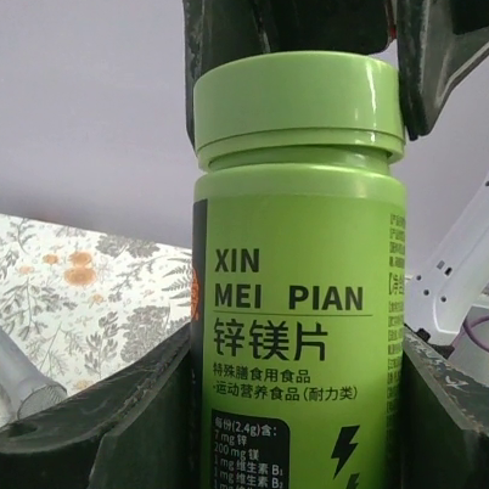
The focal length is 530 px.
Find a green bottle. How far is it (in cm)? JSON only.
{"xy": [298, 208], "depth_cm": 9.9}
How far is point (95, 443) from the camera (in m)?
0.070
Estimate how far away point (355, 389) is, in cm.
10.2
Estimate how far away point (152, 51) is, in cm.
68.6
